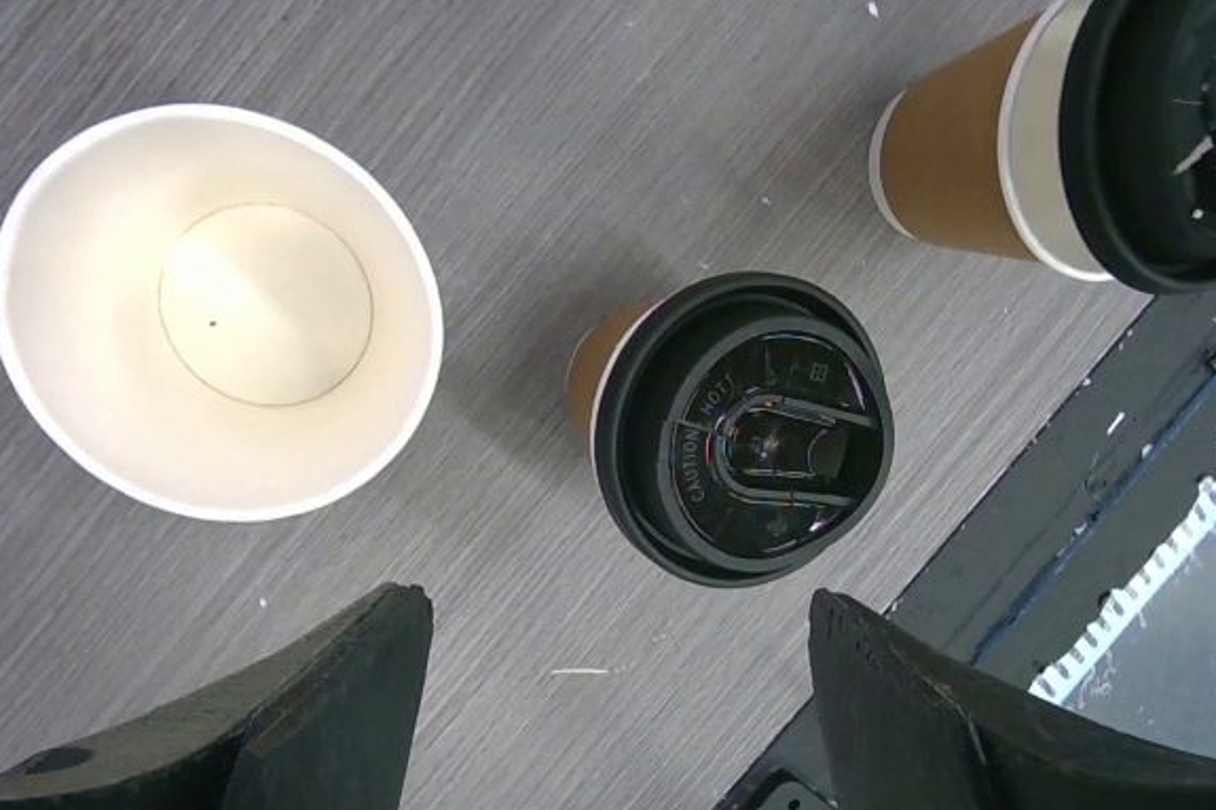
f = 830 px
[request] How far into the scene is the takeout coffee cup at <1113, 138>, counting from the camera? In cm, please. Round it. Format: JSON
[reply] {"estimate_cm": 21}
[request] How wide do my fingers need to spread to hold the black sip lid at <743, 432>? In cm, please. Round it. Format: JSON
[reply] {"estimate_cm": 8}
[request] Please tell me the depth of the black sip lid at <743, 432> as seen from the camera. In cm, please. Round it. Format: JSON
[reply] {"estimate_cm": 22}
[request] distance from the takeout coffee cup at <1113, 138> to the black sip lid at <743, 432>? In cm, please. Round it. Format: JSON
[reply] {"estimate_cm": 12}
